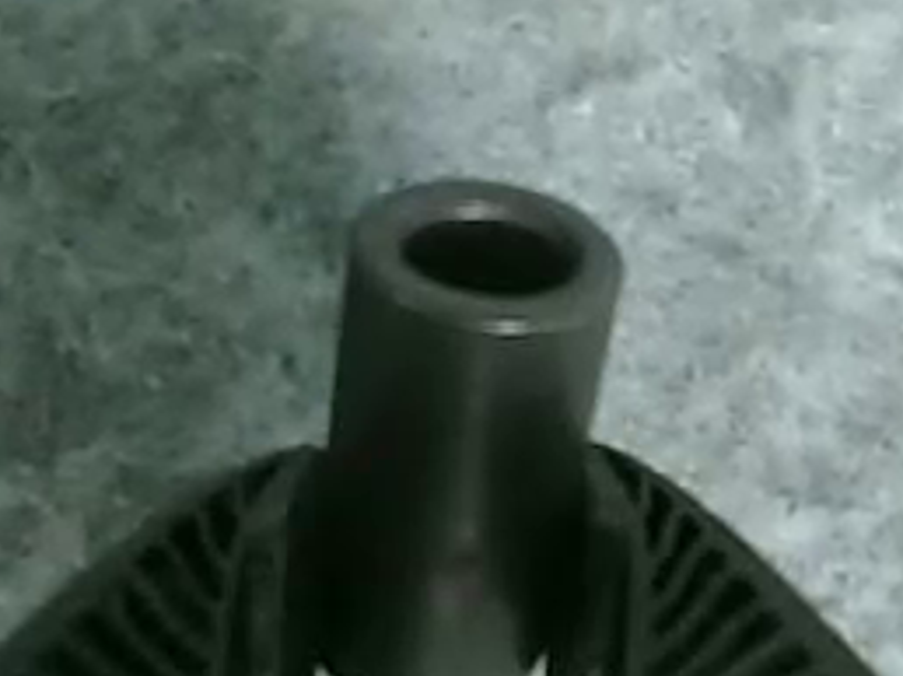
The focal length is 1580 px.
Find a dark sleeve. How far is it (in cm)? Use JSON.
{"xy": [460, 422], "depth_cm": 10.8}
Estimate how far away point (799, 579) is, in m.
0.16
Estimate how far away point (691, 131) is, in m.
0.17
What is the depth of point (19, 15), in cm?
15.4
